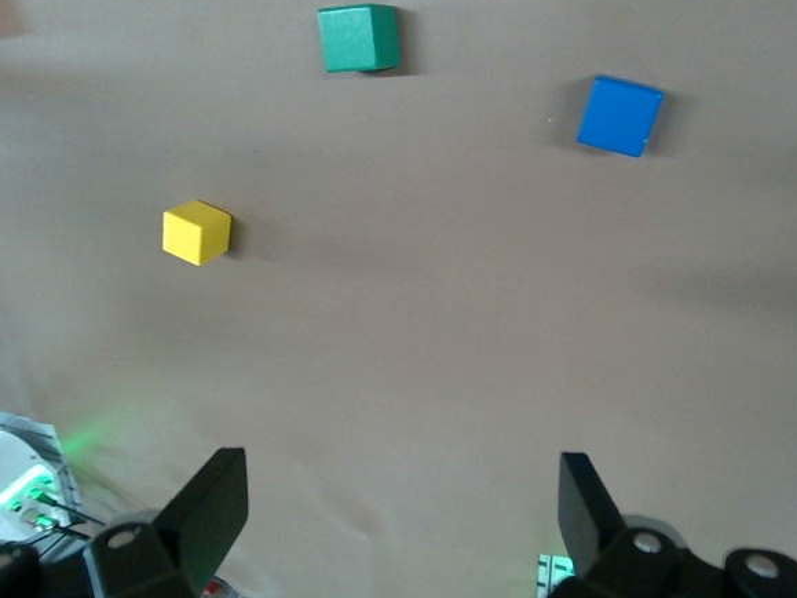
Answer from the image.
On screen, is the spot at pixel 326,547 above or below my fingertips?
below
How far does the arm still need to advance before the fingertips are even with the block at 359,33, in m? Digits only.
0.290
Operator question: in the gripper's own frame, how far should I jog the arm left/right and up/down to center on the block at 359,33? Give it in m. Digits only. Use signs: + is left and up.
0.054, 0.217
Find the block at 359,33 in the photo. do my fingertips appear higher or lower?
lower
